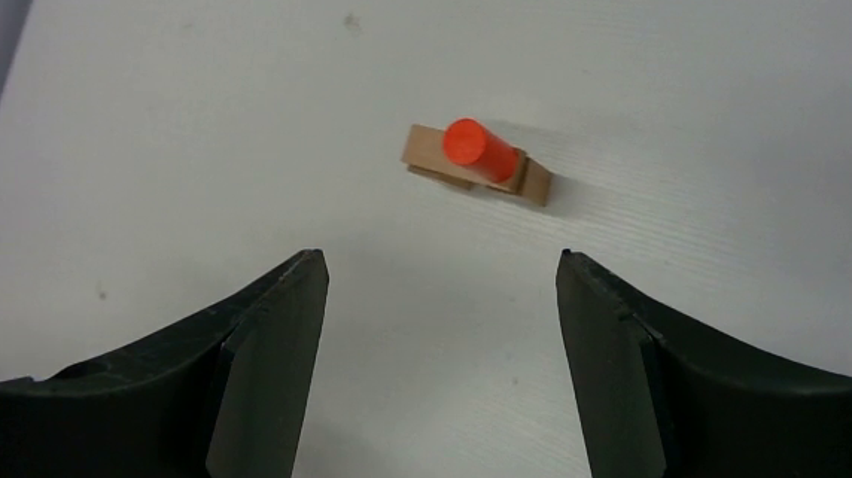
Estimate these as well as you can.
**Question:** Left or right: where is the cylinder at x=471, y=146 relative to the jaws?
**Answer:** right

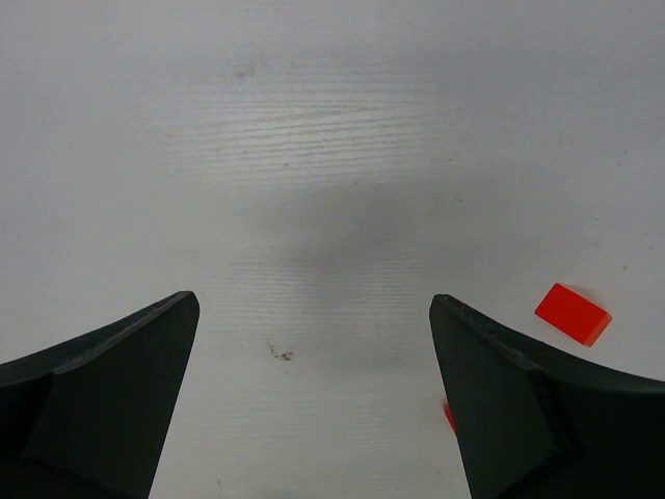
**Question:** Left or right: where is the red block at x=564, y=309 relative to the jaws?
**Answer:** right

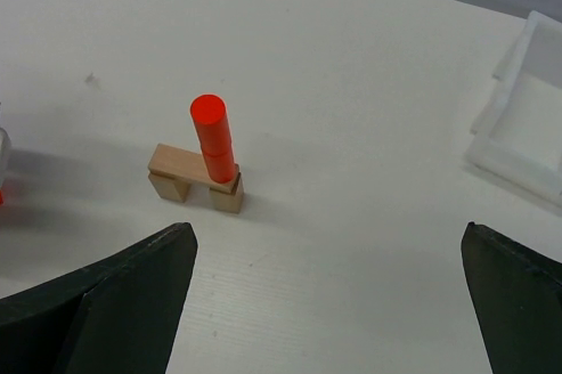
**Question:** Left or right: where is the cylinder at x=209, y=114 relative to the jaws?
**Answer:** left

